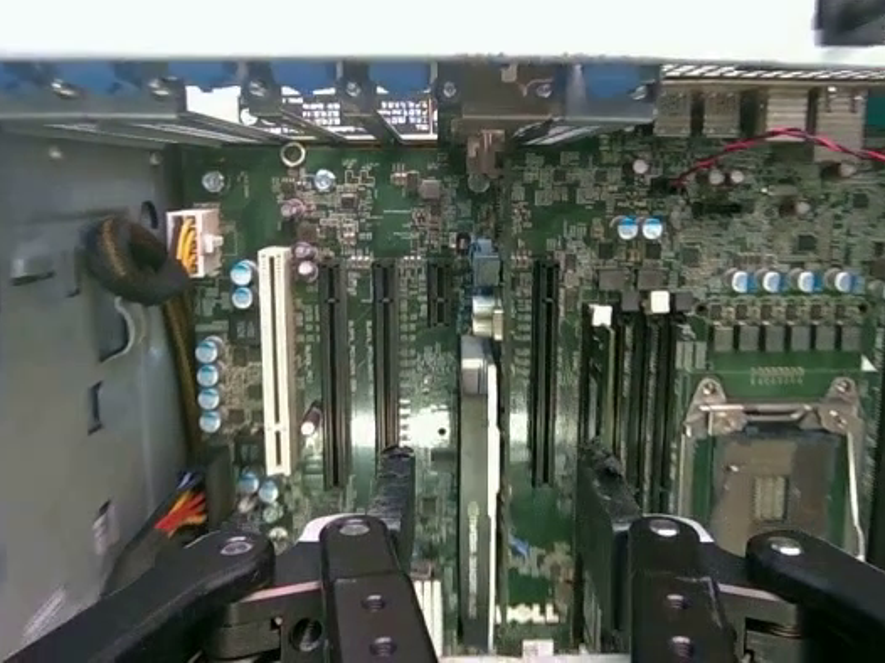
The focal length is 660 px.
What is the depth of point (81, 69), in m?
0.127
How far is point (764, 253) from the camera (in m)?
0.260
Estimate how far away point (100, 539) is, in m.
0.201
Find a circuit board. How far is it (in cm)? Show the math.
Position in the image: (678, 308)
Endpoints: (215, 411), (883, 363)
Size in the image = sqrt((883 - 215)^2 + (411 - 363)^2) = 670 px
Physical size: about 26.9 cm
Distance from the camera = focal length * physical size / size in the image = 660 * 26.9 / 670 = 26.5 cm
